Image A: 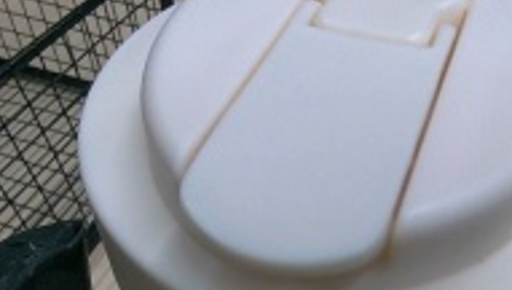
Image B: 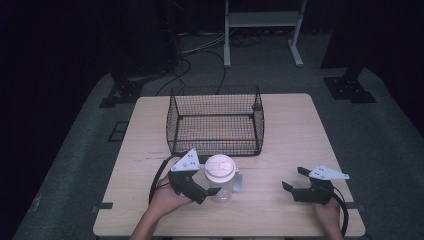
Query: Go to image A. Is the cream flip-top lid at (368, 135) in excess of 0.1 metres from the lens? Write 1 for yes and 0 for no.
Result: 0
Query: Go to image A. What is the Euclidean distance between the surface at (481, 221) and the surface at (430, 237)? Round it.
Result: About 0.01 metres.
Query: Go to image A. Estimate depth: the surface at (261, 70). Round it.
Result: 0.07 metres from the camera.
